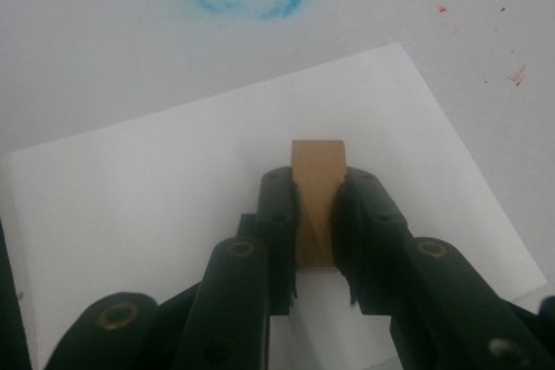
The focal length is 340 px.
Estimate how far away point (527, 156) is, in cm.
12.9
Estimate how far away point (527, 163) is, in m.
0.129
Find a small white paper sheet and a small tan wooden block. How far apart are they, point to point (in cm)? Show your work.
Small white paper sheet: at (152, 194), depth ≈ 11.0 cm
Small tan wooden block: at (318, 166), depth ≈ 9.6 cm
Offset across the image ≈ 5.3 cm
Depth offset = 11.0 - 9.6 = 1.4 cm
Total distance = √(offset across the image² + depth offset²) = √(5.3² + 1.4²) = 5.5 cm
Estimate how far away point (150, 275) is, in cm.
10.3
